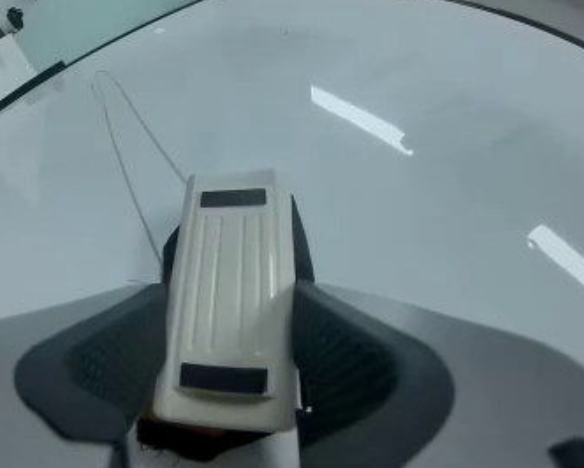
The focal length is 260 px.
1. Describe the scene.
A gripper with two dark jaws holds a cream, ridged object that looks like a whiteboard eraser. Behind it is a large, glossy white surface with bright light reflections. A thin, looped line shows on the surface to the left.
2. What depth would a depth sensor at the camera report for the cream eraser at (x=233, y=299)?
The depth of the cream eraser at (x=233, y=299) is 10.3 cm.
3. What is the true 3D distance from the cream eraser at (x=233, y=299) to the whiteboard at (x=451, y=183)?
The straight-line distance between the cream eraser at (x=233, y=299) and the whiteboard at (x=451, y=183) is 13.6 cm.
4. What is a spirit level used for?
Checking if a surface is level
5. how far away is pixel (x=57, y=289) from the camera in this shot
From the viewpoint of this photo, pixel (x=57, y=289) is 13.4 cm away.
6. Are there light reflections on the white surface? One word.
Yes
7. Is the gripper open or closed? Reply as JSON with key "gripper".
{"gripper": "closed"}
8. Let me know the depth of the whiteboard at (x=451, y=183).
In camera coordinates, the whiteboard at (x=451, y=183) has a depth of 15.1 cm.
